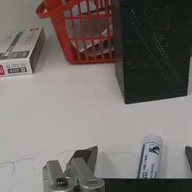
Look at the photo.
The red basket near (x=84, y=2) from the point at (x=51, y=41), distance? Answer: 16.9 centimetres.
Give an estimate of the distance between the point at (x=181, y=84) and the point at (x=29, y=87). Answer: 18.8 centimetres.
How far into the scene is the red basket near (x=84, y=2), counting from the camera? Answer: 33.3 centimetres.
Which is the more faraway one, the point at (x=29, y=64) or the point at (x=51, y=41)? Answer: The point at (x=51, y=41).
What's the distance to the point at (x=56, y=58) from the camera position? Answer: 42.2 centimetres.
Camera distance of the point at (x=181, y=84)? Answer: 28.6 centimetres.
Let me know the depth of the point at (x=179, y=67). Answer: 27.5 centimetres.
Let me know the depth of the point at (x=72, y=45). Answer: 37.7 centimetres.
